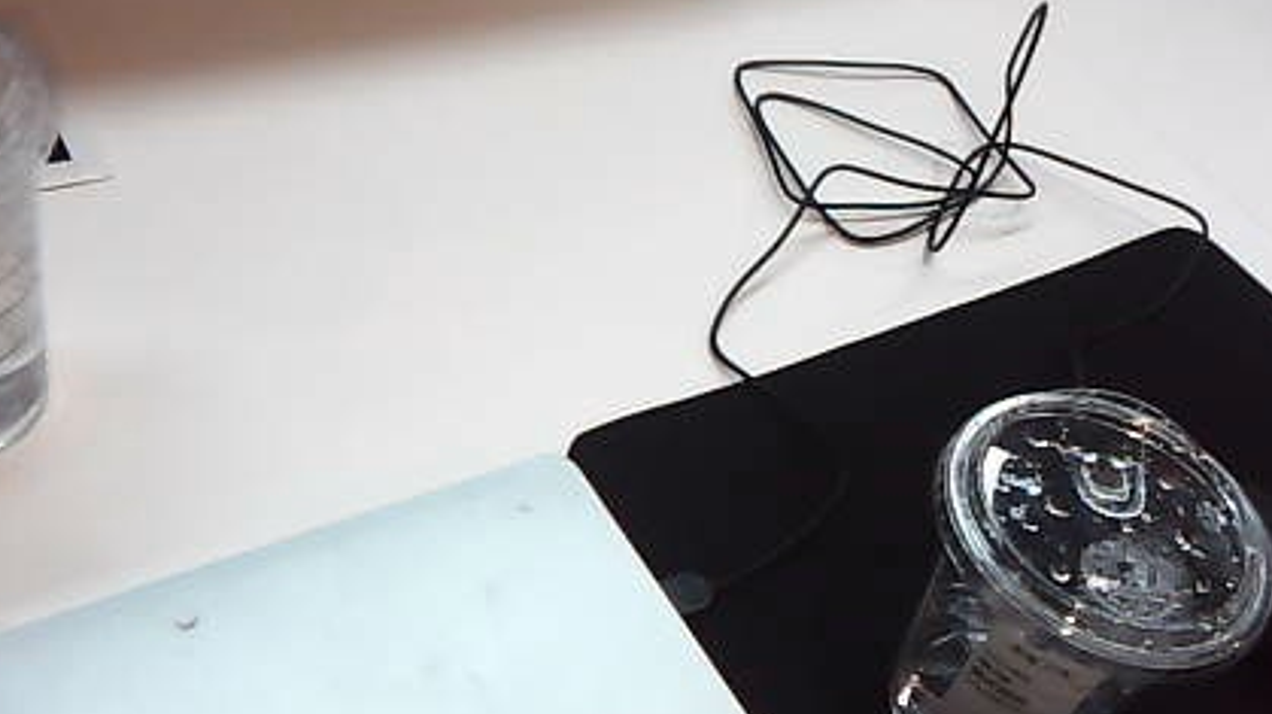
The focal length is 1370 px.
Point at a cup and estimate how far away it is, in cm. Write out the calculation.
Pixel: (1106, 569)
Endpoints: (900, 657), (1223, 468)
Span in the image = sqrt((1223 - 900)^2 + (657 - 468)^2) = 374 px
Real span: about 11.1 cm
Depth = focal length * real span / span in the image = 1370 * 11.1 / 374 = 40.7 cm
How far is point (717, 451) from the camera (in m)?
0.517
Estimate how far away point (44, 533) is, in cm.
44.4
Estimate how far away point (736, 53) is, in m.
0.706
